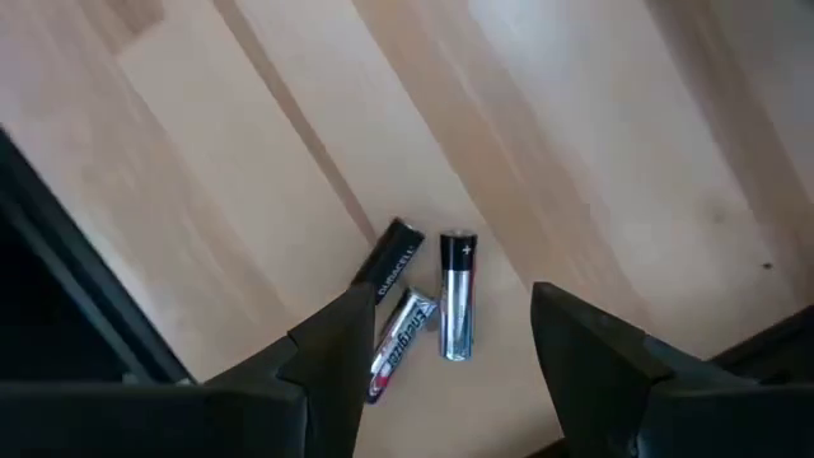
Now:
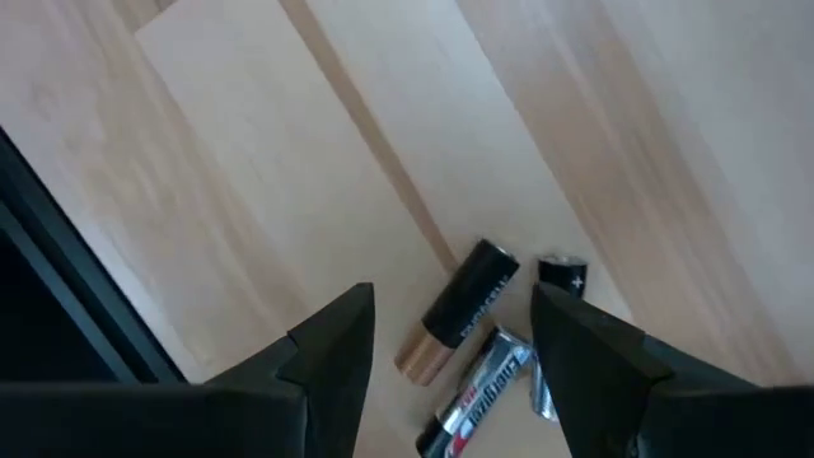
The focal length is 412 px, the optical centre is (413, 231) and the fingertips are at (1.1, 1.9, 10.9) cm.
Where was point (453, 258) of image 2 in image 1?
[373, 232]
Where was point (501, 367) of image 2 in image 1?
[410, 318]
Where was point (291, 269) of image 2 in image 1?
[250, 248]
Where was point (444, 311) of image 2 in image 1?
[368, 276]
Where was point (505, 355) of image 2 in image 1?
[413, 309]
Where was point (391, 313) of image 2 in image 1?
[324, 279]
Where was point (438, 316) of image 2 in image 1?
[363, 280]
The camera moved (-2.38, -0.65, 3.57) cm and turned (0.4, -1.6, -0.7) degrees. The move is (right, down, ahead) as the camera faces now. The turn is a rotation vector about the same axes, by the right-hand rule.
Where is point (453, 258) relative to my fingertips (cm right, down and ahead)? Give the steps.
Match in image 1: (373, 232)
Lens distortion: small
Corrected for the turn = (373, 232) rotated by (-0.4, 1.6, 0.7) degrees = (385, 234)
Disparity in x = 385 − 453 = -68 px
Pixels from centre = 385 − 413 = -28 px
Depth = (focal length × move right − pixels from centre × move ahead) ÷ disparity = (412 × (-2.38) − (-28) × 3.57) ÷ (-68) = (-980.56 − (-99.96)) ÷ (-68) = -880.6 ÷ (-68) = 13.0 cm
Right of the camera = (x − centre x) × depth ÷ focal length = (453 − 413) × 13.0 ÷ 412 = 1.3 cm
Down from the camera = (y − centre y) × depth ÷ focal length = (258 − 231) × 13.0 ÷ 412 = 0.9 cm
From the fingertips = (right, down, depth) − fingertips = (1.3, 0.9, 13.0) − (1.1, 1.9, 10.9) = (0.2, -1.0, 2.1) cm
Would closing now pinch that exact spot? no
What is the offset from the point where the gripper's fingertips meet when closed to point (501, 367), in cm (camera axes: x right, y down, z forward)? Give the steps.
Match in image 1: (410, 318)
Lens distortion: small
Corrected for the turn = (410, 318) rotated by (-0.4, 1.6, 0.7) degrees = (420, 321)
Disparity in x = 420 − 501 = -81 px
Pixels from centre = 420 − 413 = 7 px
Depth = (focal length × move right − pixels from centre × move ahead) ÷ disparity = (412 × (-2.38) − 7 × 3.57) ÷ (-81) = (-980.56 − 24.99) ÷ (-81) = -1005.55 ÷ (-81) = 12.4 cm
Right of the camera = (x − centre x) × depth ÷ focal length = (501 − 413) × 12.4 ÷ 412 = 2.6 cm
Down from the camera = (y − centre y) × depth ÷ focal length = (367 − 231) × 12.4 ÷ 412 = 4.1 cm
From the fingertips = (right, down, depth) − fingertips = (2.6, 4.1, 12.4) − (1.1, 1.9, 10.9) = (1.5, 2.2, 1.5) cm
Would closing now pinch that exact spot? no
